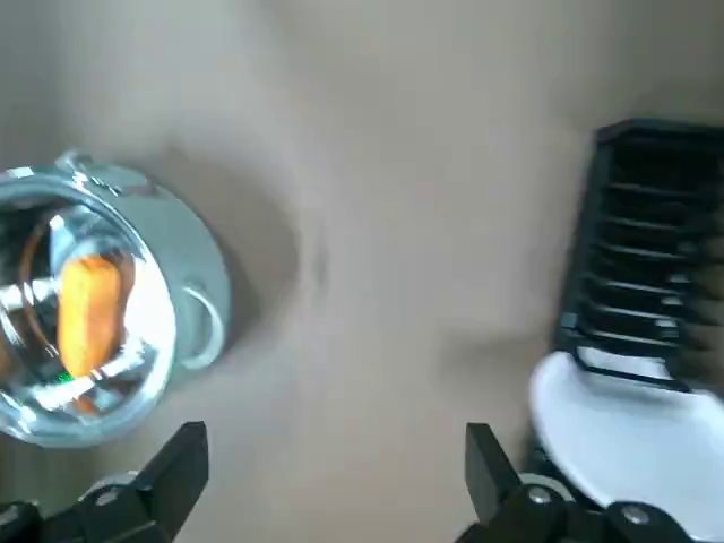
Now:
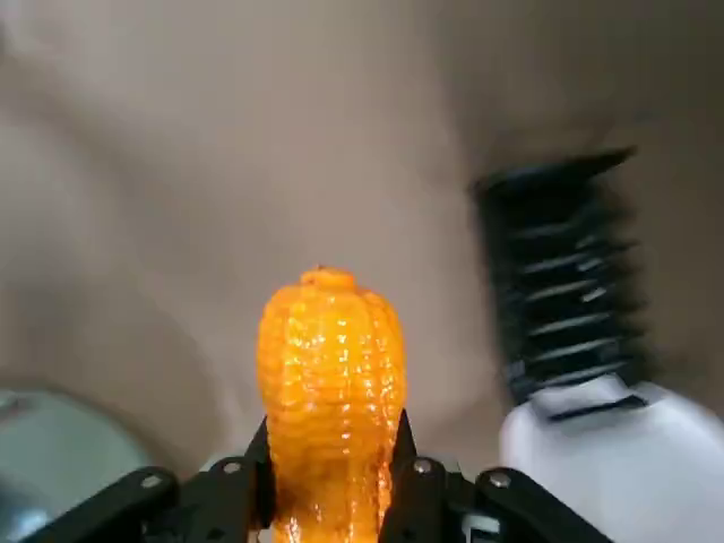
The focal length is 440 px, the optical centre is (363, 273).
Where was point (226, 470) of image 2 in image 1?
on the gripper
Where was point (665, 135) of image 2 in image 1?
out of view
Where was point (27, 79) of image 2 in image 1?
out of view
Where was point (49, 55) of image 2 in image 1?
out of view
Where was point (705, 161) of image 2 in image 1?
out of view
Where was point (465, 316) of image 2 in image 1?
[541, 255]
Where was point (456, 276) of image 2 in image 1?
[547, 216]
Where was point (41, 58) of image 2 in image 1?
out of view
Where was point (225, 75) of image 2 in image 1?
out of view
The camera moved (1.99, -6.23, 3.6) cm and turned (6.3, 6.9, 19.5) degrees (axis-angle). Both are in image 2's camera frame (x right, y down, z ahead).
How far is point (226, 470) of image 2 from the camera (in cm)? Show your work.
Same point in image 1: it moves with the camera, so can't triangulate
Depth by eye ≈ 10.8 cm
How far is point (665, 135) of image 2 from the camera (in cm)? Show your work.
Same point in image 1: out of view, so can't triangulate
Depth by eye ≈ 45.4 cm
